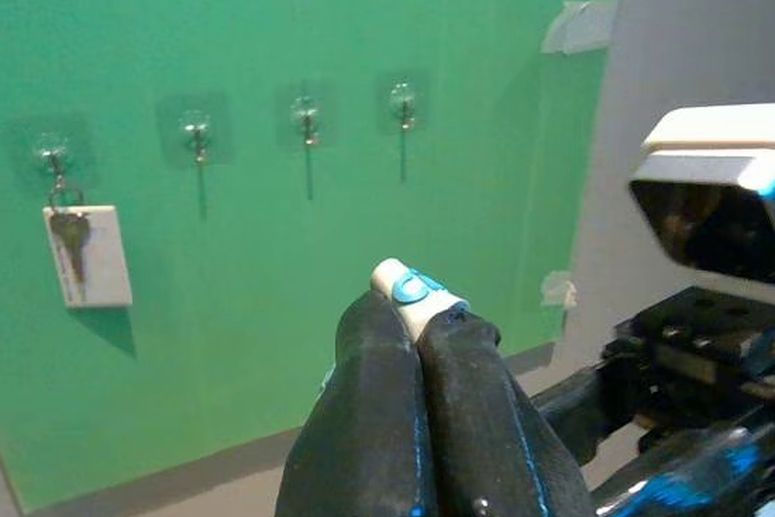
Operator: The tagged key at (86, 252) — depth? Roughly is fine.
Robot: 42 centimeters
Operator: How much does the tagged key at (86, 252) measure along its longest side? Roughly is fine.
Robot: 8 centimeters
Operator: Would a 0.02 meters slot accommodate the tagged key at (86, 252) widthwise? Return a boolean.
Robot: False
